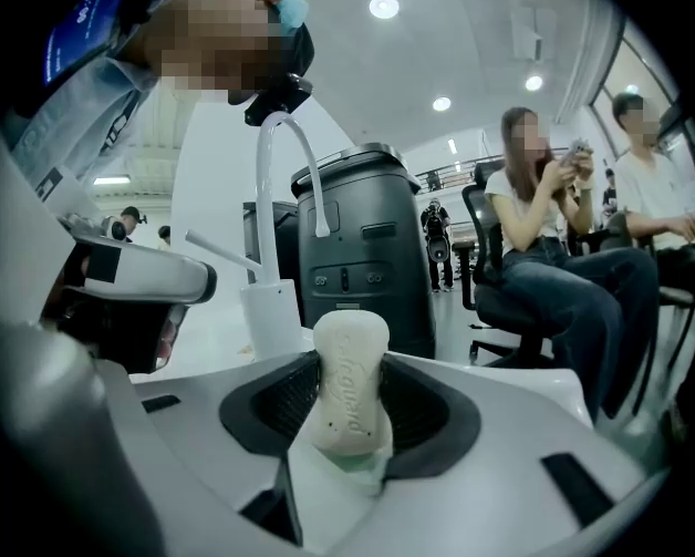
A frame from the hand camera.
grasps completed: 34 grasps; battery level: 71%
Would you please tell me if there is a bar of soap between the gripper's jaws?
Yes, there is.

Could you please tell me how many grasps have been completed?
34 grasps

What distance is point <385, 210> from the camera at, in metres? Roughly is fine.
0.52

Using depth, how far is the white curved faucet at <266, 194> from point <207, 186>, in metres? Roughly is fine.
0.50

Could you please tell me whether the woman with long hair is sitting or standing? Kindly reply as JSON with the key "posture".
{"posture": "sitting"}

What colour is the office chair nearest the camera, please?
The office chair is black.

